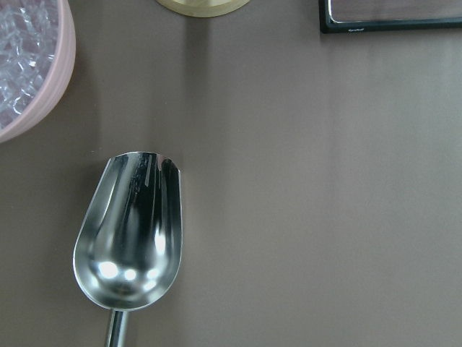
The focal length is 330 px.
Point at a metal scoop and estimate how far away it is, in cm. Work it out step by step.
Location: (127, 251)
Edge pixels: (109, 308), (161, 156)
Size in pixels = sqrt((161 - 109)^2 + (308 - 156)^2) = 161 px
Real size: about 14.9 cm
Depth = focal length * real size / size in pixels = 330 * 14.9 / 161 = 30.5 cm
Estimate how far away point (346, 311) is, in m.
0.358
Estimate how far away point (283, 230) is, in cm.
35.3
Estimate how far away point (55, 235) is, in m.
0.344
